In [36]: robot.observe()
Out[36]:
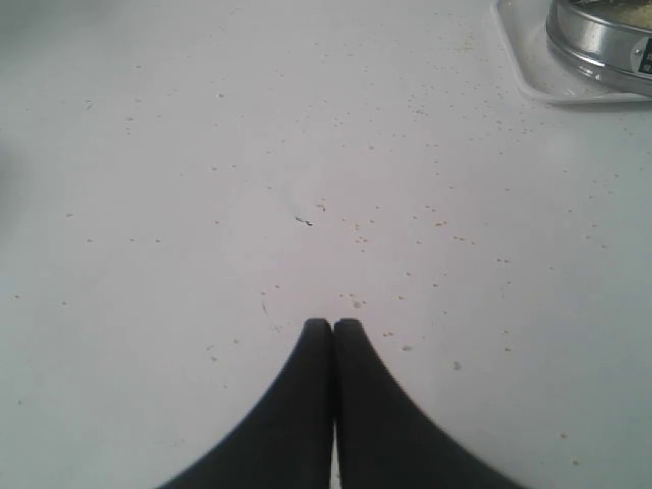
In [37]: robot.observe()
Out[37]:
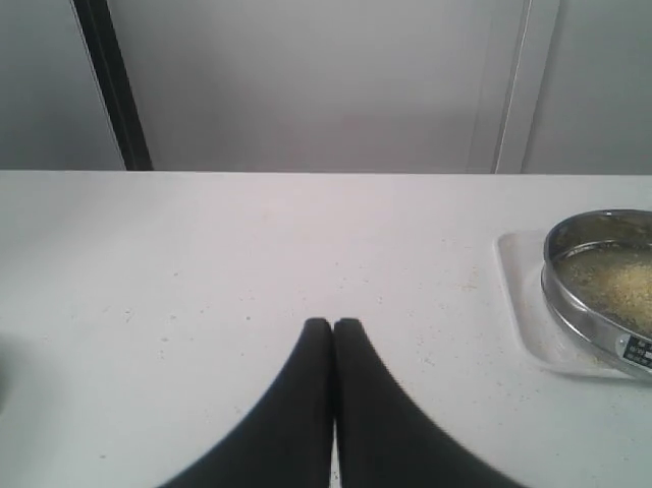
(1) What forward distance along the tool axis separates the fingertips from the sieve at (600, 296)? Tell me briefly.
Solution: Approximately 32.2 centimeters.
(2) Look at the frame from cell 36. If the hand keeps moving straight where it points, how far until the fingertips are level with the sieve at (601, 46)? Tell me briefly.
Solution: Approximately 29.0 centimeters.
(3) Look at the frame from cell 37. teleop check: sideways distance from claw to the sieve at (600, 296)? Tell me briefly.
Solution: 25.9 centimeters right, approximately.
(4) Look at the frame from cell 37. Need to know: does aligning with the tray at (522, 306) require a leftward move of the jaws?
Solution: Nope.
